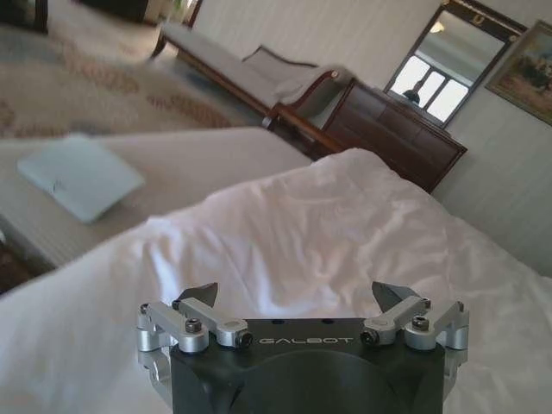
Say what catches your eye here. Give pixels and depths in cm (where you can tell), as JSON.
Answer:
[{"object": "mirror", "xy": [453, 59]}, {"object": "pale bench", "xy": [173, 165], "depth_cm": 96.0}, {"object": "dark dresser", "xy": [392, 139], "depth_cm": 303.7}, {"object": "chaise", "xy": [250, 74], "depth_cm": 340.2}]

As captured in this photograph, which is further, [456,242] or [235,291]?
[456,242]

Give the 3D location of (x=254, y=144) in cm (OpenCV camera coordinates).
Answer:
(-10.6, -29.9, 149.3)

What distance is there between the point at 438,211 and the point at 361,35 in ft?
8.66

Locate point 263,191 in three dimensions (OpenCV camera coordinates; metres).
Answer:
(-0.027, -0.039, 0.621)

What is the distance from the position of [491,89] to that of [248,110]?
2305 millimetres

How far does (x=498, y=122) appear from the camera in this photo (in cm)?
310.5

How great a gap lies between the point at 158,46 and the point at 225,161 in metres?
2.94

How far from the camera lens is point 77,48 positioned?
260.5 centimetres

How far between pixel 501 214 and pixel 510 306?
9.284 ft

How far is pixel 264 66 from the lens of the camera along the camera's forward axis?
3665mm

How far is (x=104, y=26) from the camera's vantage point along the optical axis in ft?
11.54

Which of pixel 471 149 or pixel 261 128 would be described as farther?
pixel 471 149

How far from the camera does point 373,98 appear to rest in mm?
3023

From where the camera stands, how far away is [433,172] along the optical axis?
2.97 meters

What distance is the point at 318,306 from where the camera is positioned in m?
0.48

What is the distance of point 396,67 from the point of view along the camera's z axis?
10.855 feet

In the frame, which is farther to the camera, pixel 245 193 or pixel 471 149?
pixel 471 149
